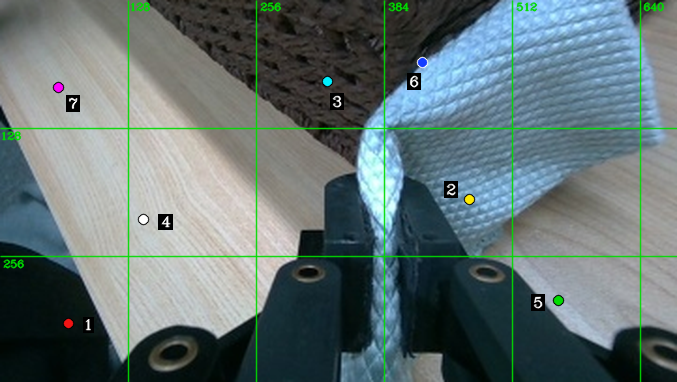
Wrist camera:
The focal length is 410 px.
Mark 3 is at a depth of 0.123 m.
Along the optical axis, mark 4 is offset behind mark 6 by 0.094 m.
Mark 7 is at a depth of 0.242 m.
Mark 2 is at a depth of 0.109 m.
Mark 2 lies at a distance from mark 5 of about 0.052 m.
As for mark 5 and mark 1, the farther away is mark 1.
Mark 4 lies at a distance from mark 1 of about 0.101 m.
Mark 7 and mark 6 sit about 0.245 m from each other.
